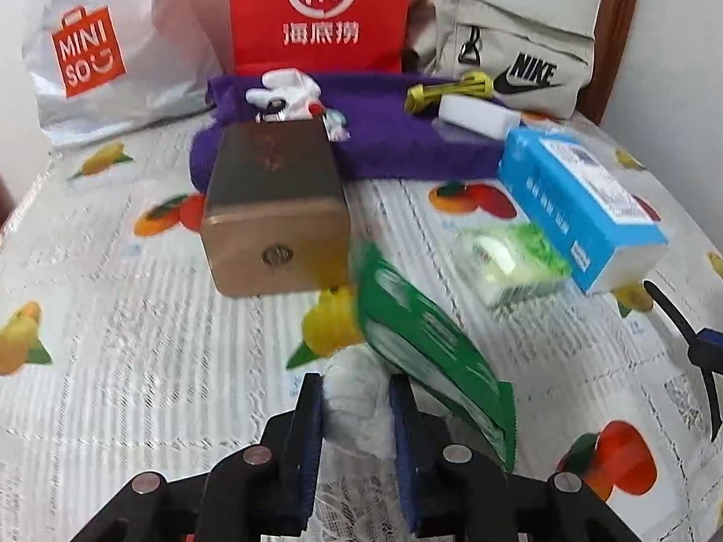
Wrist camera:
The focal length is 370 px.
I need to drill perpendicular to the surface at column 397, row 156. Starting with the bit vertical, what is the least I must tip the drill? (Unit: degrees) 79°.
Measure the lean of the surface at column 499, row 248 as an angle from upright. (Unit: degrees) 88°.
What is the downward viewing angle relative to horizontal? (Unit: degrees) 47°.
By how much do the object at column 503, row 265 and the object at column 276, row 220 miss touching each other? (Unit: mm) 75 mm.
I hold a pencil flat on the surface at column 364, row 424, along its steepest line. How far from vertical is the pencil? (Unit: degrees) 41°.
